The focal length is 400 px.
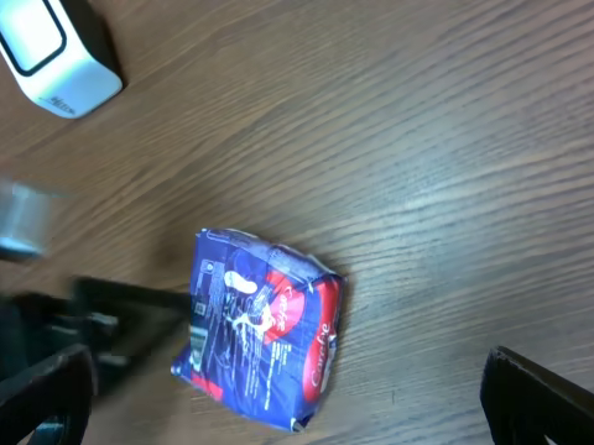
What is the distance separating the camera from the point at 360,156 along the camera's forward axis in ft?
1.116

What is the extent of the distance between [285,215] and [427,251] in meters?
0.124

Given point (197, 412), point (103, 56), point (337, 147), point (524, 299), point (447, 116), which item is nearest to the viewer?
point (524, 299)

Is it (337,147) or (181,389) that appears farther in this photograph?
(181,389)

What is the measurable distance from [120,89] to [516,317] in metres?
0.435

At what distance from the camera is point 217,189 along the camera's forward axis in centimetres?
38.5

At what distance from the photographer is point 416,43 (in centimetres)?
33.0

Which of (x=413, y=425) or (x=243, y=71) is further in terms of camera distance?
(x=243, y=71)

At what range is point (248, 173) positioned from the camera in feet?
1.231

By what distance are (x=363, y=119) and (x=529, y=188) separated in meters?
0.137

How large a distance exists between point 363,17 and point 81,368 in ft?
1.147

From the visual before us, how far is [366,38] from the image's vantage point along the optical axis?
13.58 inches

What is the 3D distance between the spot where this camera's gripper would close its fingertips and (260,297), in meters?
0.203

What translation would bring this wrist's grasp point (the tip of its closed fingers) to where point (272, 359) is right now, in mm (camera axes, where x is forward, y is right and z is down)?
(195, -15, 64)

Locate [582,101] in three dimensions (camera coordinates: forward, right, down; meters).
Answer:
(0.288, 0.203, -0.086)

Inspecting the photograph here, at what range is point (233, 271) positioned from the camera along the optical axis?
1.009ft

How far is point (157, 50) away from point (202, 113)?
96mm

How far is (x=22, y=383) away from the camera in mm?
72

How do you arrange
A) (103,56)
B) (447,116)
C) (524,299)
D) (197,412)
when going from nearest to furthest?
1. (524,299)
2. (447,116)
3. (197,412)
4. (103,56)

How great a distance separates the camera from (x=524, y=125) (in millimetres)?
300

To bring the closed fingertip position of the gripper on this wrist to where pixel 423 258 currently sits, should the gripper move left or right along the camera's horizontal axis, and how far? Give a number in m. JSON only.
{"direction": "right", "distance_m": 0.102}

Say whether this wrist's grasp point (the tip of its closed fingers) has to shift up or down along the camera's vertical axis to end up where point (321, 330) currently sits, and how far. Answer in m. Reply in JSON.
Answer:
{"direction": "down", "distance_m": 0.042}

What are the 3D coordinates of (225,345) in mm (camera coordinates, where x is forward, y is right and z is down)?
(303, -54, 93)

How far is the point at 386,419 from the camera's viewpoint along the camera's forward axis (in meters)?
0.318

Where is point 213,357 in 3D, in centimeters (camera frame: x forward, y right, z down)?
(30.7, -6.4, 10.4)

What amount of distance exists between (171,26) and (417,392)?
1.383ft

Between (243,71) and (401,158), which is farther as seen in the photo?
(243,71)
